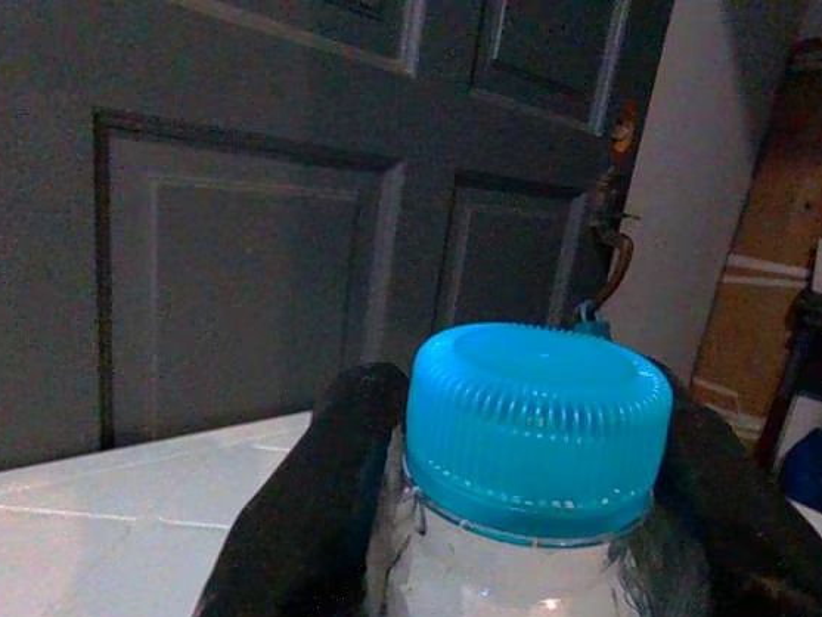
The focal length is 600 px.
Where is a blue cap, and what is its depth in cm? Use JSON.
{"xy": [537, 427], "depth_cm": 6.0}
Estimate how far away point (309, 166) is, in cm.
49.2
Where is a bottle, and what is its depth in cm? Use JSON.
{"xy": [515, 605], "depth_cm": 6.7}
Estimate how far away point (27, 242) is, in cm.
37.0
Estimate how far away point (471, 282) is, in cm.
67.5
